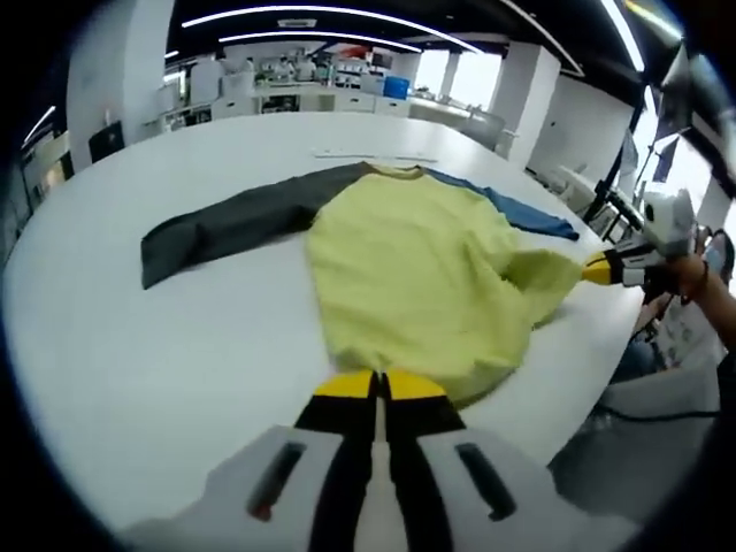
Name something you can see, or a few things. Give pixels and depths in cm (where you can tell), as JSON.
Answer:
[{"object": "white table", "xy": [150, 368]}, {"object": "dark grey sleeve", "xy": [230, 224], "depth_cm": 25.5}, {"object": "blue sleeve", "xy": [518, 209], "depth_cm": 43.3}]

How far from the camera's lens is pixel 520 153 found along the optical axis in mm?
3440

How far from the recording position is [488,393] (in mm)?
166

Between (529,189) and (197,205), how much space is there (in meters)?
0.802

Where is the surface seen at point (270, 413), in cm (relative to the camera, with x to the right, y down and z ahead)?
(-7.3, 9.7, 13.3)

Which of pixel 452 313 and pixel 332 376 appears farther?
pixel 452 313

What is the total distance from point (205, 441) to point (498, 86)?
5105mm

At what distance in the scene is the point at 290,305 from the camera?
20.0 centimetres

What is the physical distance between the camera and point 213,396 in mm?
128

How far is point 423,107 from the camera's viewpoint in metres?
2.356

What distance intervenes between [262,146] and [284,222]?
1.179ft

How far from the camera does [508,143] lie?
302.7 cm

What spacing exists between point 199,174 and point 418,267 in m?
0.445

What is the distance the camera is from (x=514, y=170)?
70.6 centimetres

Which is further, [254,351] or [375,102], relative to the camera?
[375,102]

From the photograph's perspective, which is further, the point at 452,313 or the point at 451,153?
the point at 451,153

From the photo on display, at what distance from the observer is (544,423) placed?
0.474 ft

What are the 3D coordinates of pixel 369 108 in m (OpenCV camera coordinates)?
(-0.079, -1.628, 2.040)
